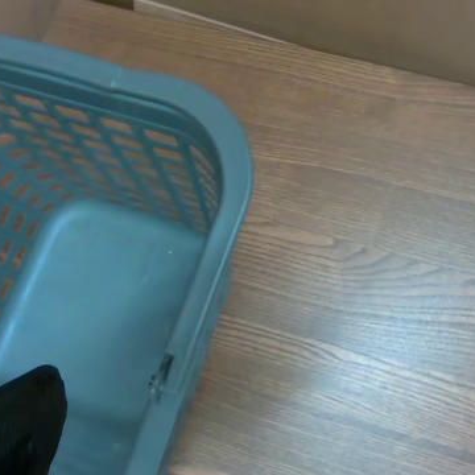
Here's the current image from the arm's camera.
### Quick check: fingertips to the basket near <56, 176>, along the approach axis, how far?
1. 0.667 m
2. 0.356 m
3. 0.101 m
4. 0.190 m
2. 0.356 m

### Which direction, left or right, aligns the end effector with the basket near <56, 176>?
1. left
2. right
1. left

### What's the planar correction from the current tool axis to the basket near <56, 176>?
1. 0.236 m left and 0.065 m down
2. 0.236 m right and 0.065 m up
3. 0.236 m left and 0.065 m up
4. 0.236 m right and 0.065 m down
1. 0.236 m left and 0.065 m down

